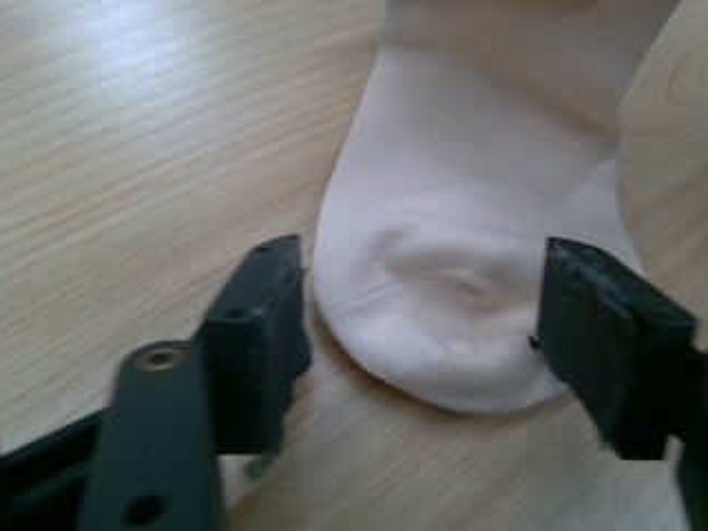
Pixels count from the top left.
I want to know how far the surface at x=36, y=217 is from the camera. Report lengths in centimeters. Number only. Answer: 12.2
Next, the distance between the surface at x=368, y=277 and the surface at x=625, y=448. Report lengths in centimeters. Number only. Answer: 5.4
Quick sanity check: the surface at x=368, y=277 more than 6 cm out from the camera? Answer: Yes.
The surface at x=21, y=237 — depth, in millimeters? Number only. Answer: 119
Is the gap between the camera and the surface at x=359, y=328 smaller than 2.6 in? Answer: No.
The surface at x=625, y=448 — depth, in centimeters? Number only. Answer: 7.0
